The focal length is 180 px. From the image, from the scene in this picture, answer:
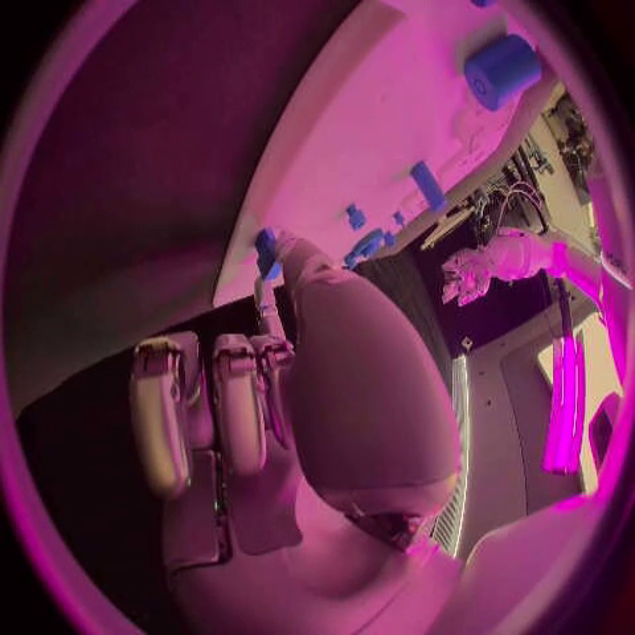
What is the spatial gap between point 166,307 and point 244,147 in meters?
0.12

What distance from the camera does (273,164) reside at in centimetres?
7.2

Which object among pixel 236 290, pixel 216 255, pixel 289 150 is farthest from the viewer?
pixel 236 290

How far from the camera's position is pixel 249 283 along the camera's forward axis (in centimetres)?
17.7

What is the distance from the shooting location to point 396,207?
223 mm

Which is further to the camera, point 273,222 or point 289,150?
point 273,222

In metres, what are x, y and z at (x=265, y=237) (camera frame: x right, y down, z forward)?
(-0.032, -0.043, 0.113)

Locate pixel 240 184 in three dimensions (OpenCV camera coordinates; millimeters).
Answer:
(-38, -56, 80)

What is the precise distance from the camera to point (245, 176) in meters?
0.08

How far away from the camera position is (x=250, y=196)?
8.7cm

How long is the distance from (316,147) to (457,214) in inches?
71.34

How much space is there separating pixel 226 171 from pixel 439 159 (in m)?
0.19

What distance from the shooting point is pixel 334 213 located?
0.13m

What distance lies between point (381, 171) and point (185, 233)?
0.13 m

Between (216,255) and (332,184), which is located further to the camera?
(216,255)

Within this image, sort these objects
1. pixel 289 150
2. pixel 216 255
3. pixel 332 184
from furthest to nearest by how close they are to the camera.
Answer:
pixel 216 255, pixel 332 184, pixel 289 150

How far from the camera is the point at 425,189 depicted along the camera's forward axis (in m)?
0.12

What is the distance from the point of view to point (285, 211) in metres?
0.09

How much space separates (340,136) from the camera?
0.209 feet

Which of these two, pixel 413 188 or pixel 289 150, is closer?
pixel 289 150

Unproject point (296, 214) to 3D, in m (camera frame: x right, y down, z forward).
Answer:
(-0.010, -0.051, 0.104)

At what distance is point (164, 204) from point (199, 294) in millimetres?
92
